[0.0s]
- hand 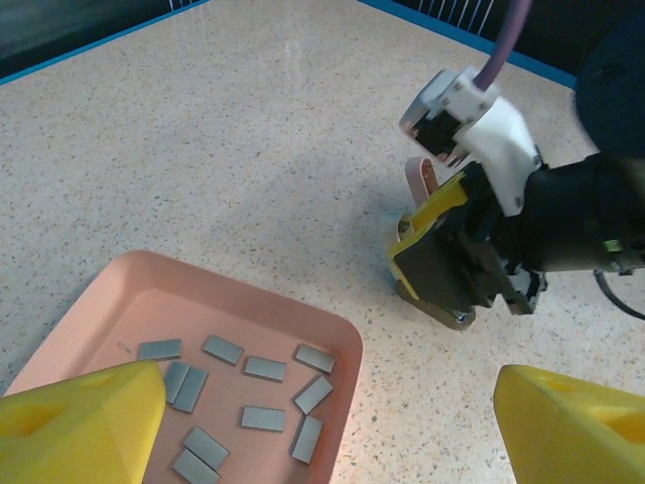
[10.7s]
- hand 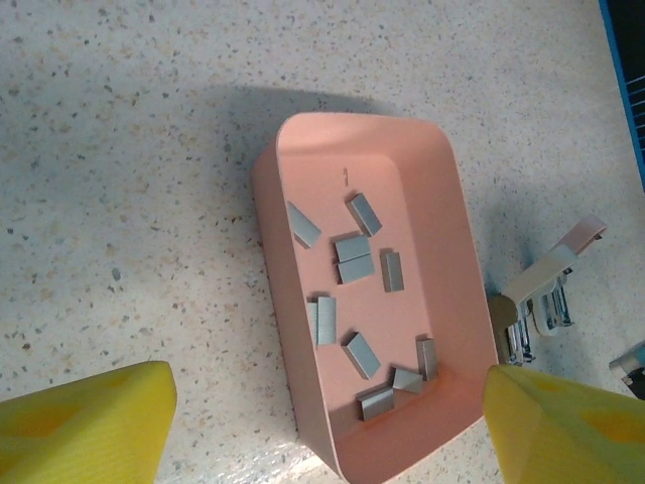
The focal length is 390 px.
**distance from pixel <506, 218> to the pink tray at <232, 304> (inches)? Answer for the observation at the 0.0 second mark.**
7.4

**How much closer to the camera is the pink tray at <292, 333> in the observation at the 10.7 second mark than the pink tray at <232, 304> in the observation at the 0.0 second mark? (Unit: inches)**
3.6

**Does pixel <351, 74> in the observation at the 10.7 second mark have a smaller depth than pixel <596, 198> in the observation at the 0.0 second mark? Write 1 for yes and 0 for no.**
0

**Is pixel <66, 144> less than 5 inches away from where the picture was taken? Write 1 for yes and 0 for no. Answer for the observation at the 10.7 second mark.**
0

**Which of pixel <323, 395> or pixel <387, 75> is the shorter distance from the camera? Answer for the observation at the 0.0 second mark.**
pixel <323, 395>

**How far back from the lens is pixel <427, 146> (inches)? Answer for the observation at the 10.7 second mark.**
10.1

